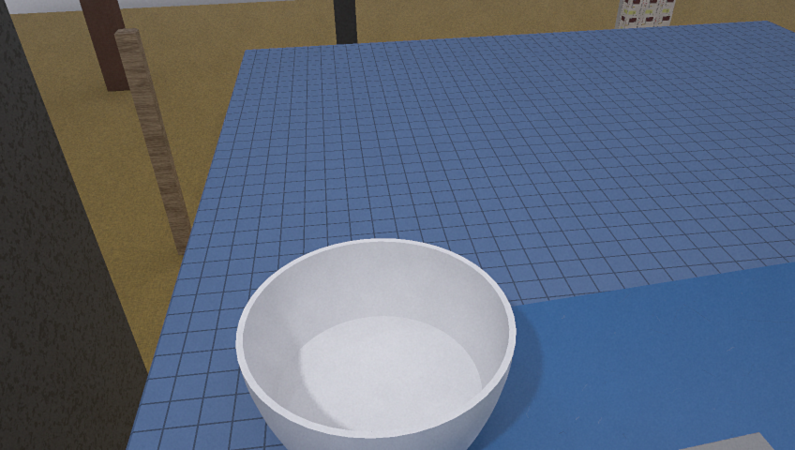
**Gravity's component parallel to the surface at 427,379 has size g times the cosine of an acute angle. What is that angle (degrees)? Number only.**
90

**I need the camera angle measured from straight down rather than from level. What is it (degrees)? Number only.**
55

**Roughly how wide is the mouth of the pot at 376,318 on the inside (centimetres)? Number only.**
12.0

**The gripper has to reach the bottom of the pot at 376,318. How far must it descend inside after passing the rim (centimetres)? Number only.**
4.7

